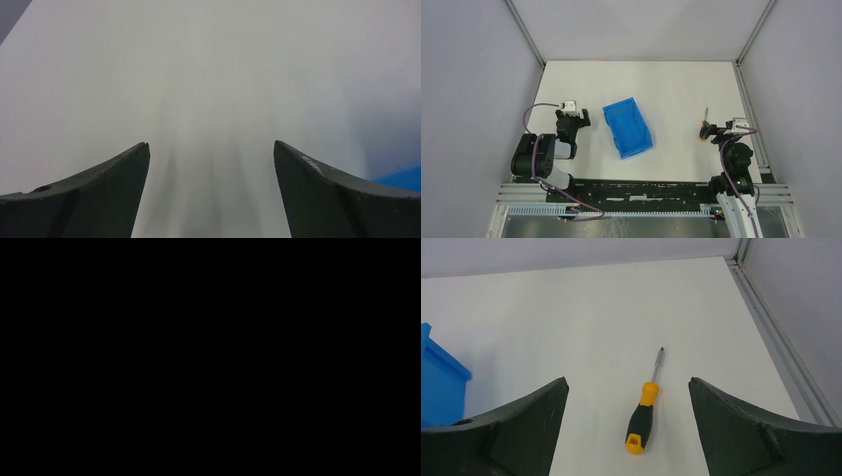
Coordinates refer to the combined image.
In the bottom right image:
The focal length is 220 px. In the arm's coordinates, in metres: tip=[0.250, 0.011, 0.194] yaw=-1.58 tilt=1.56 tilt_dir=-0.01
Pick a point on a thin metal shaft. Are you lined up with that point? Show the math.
Thin metal shaft: at (656, 372)
Spot straight below the gripper: (641, 448)
Offset right in the image ≈ 0.029 m
Offset up in the image ≈ 0.130 m
Image right, in the arm's axes = (cos(yaw), sin(yaw)) = (cos(-1.58), sin(-1.58)) = (-0.009, -1.000)
Image up, in the arm's axes = (-sin(yaw), cos(yaw)) = (1.000, -0.009)
Move = offset right × image right + offset up × image up = 0.029 × (-0.009, -1.000) + 0.130 × (1.000, -0.009) = (0.130, -0.030) m
Target = tip + move = (0.250, 0.011) + (0.130, -0.030) = (0.380, -0.019) m
Distance to move = √(0.130² + (-0.030)²) = 0.133 m
Lined up (within 0.02 m)? 0.133 ≥ 0.02, so no
